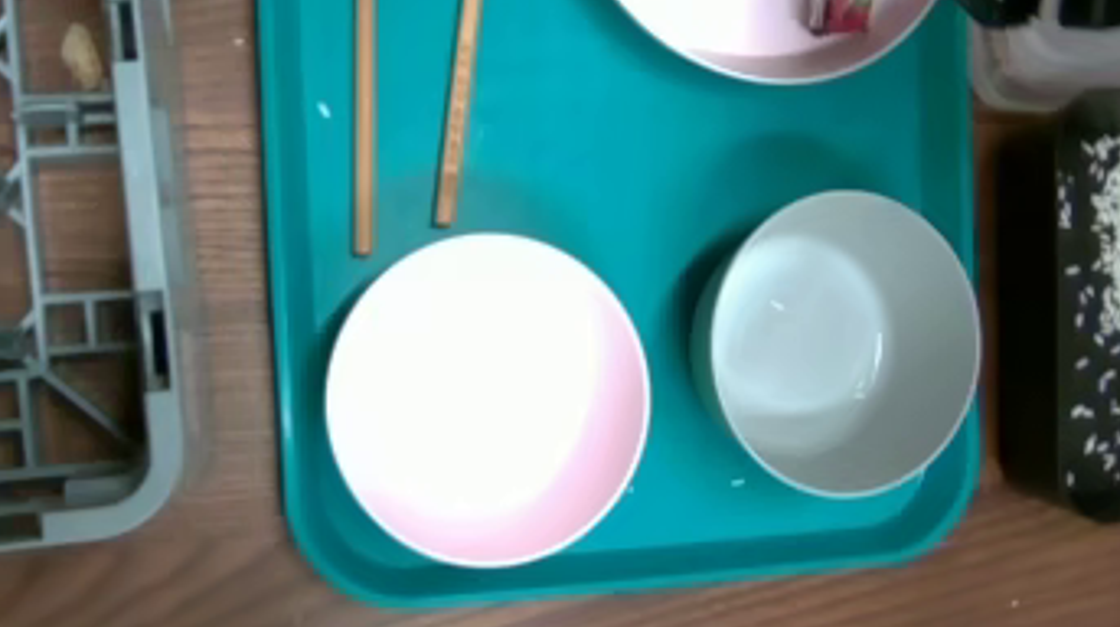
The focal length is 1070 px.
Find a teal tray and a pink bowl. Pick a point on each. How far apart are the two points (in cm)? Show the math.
Teal tray: at (638, 155), depth ~ 44.2 cm
Pink bowl: at (488, 393), depth ~ 41.2 cm
Difference across the image ~ 11.7 cm
Depth difference = 44.2 - 41.2 = 3.0 cm
Distance = sqrt(difference across the image**2 + depth difference**2) = sqrt(11.7**2 + 3.0**2) = 12.1 cm
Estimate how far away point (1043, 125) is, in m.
0.48
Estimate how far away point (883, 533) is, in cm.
47.0
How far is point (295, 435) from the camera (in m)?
0.40
